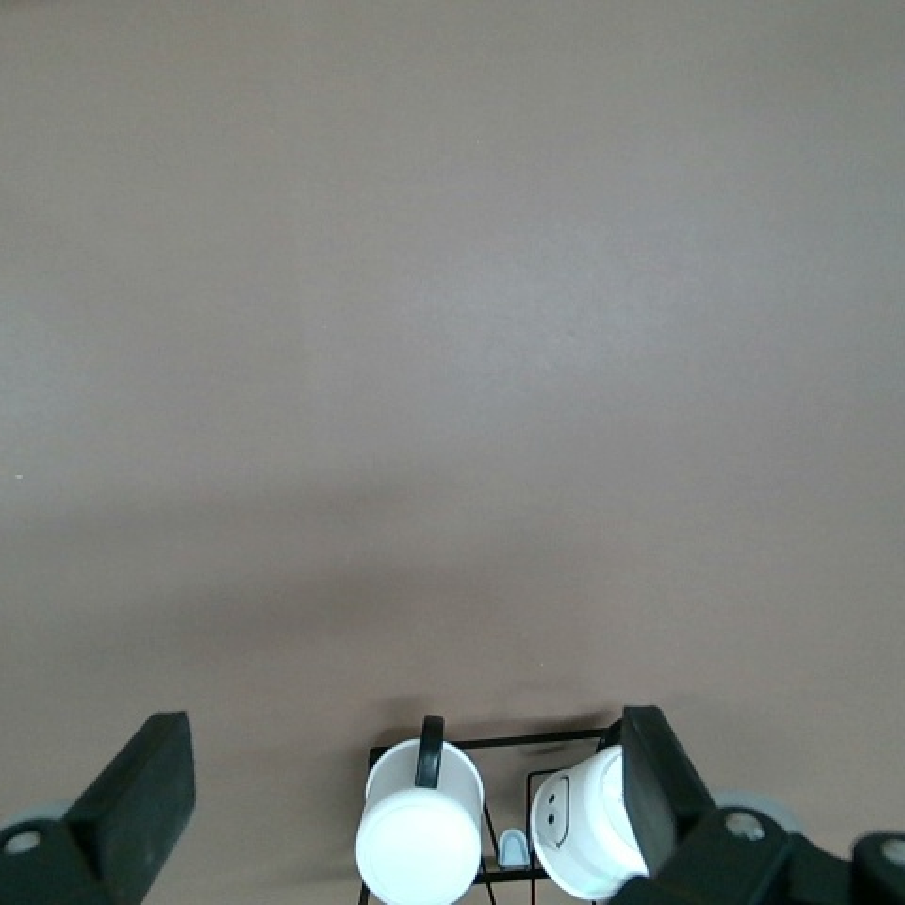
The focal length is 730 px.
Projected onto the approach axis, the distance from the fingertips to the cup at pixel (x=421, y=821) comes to 0.288 m.
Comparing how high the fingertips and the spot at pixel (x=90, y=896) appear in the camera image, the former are higher.
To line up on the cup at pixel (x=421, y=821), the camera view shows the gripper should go down.
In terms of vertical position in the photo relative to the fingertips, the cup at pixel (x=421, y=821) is further down.
